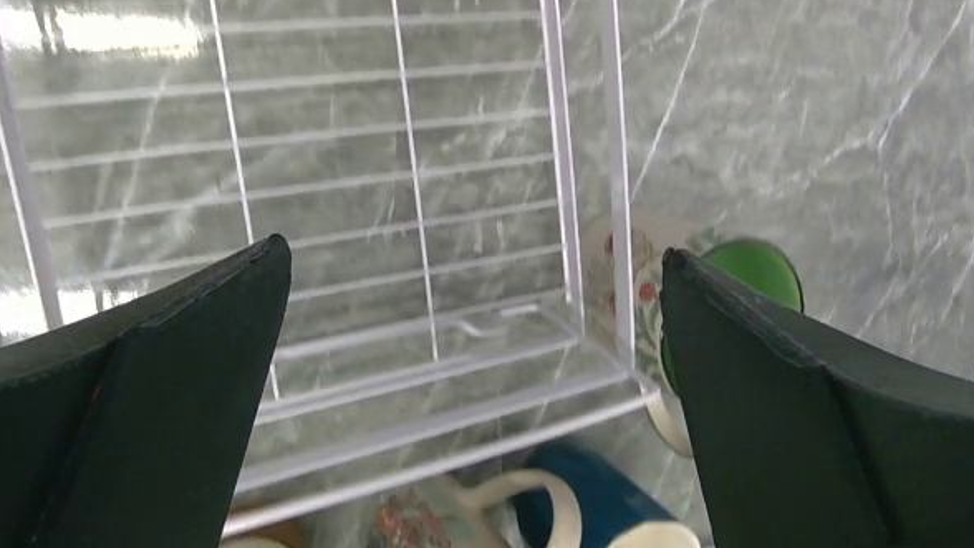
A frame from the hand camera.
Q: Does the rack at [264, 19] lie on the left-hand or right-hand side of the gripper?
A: left
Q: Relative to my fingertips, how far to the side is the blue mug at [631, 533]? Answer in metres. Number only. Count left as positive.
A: -0.076
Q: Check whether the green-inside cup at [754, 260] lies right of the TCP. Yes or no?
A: yes
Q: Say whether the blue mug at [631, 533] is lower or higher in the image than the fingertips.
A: lower
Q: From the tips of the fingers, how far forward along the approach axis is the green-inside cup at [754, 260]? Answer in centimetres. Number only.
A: 11.8
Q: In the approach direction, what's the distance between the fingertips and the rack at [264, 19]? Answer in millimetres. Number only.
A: 202
